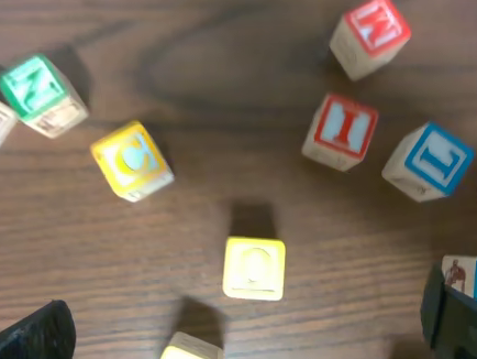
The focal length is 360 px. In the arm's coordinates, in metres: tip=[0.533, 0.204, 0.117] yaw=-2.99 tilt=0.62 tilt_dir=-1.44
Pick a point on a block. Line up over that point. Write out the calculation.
Block: at (429, 161)
Going straight down, the gripper lands at: (239, 299)
Error right in the picture ≈ 0.102 m
Error up in the picture ≈ 0.071 m
Picture right, in the arm's axes = (cos(yaw), sin(yaw)) = (cos(-2.99), sin(-2.99)) = (-0.989, -0.151)
Picture up, in the arm's axes = (-sin(yaw), cos(yaw)) = (0.151, -0.989)
Move = error right × picture right + error up × picture up = 0.102 × (-0.989, -0.151) + 0.071 × (0.151, -0.989) = (-0.090, -0.086) m
New position = tip + move = (0.533, 0.204) + (-0.090, -0.086) = (0.443, 0.118) m
Distance to move = √((-0.090)² + (-0.086)²) = 0.124 m
Lined up before moving (within 0.02 m)? 0.124 ≥ 0.02, so no
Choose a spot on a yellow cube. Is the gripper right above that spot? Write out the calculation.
Yellow cube: at (253, 271)
Going straight down, the gripper lands at: (239, 299)
Error right in the picture ≈ 0.007 m
Error up in the picture ≈ 0.013 m
Picture right, in the arm's axes = (cos(yaw), sin(yaw)) = (cos(-2.99), sin(-2.99)) = (-0.989, -0.151)
Picture up, in the arm's axes = (-sin(yaw), cos(yaw)) = (0.151, -0.989)
Move = error right × picture right + error up × picture up = 0.007 × (-0.989, -0.151) + 0.013 × (0.151, -0.989) = (-0.005, -0.014) m
New position = tip + move = (0.533, 0.204) + (-0.005, -0.014) = (0.528, 0.190) m
Distance to move = √((-0.005)² + (-0.014)²) = 0.015 m
Lined up (within 0.02 m)? 0.015 < 0.02, so yes
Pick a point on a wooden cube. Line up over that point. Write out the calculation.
Wooden cube: at (373, 32)
Going straight down, the gripper lands at: (239, 299)
Error right in the picture ≈ 0.075 m
Error up in the picture ≈ 0.145 m
Picture right, in the arm's axes = (cos(yaw), sin(yaw)) = (cos(-2.99), sin(-2.99)) = (-0.989, -0.151)
Picture up, in the arm's axes = (-sin(yaw), cos(yaw)) = (0.151, -0.989)
Move = error right × picture right + error up × picture up = 0.075 × (-0.989, -0.151) + 0.145 × (0.151, -0.989) = (-0.052, -0.155) m
New position = tip + move = (0.533, 0.204) + (-0.052, -0.155) = (0.481, 0.049) m
Distance to move = √((-0.052)² + (-0.155)²) = 0.163 m
Lined up before moving (within 0.02 m)? 0.163 ≥ 0.02, so no
